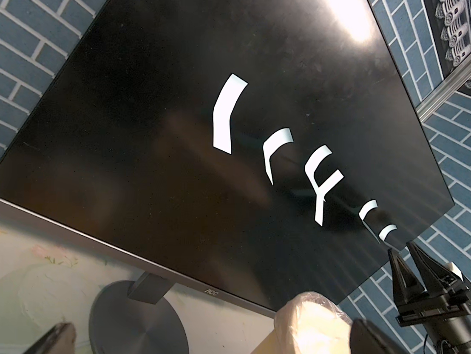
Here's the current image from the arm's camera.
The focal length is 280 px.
Q: From the camera, how far is the black monitor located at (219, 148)? Round it. Tell me briefly.
A: 30 centimeters from the camera.
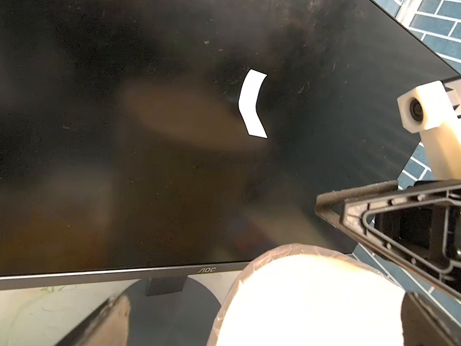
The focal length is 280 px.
Q: From the camera, how far is the black monitor? Round it. Tell me briefly.
A: 19 centimeters from the camera.
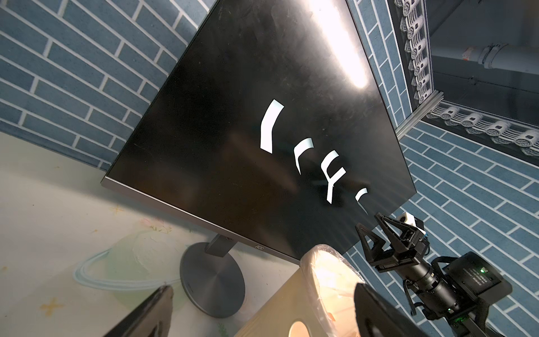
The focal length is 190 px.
Q: From the camera, how far is the black monitor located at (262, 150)? Round it. Tell me briefly.
A: 30 centimeters from the camera.
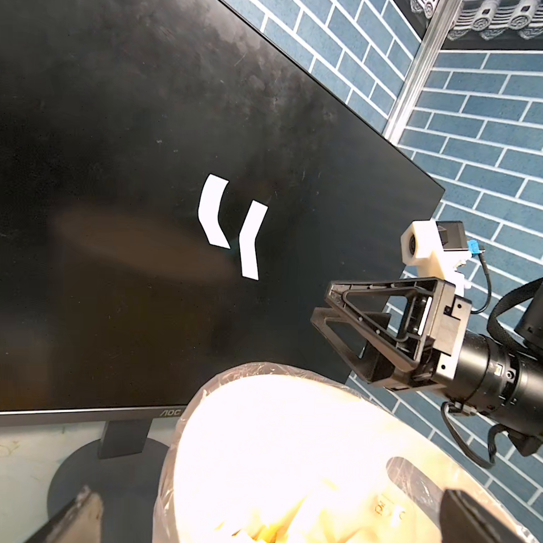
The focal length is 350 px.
Q: From the camera, how far is the monitor? Round it. Tell me briefly.
A: 26 centimeters from the camera.
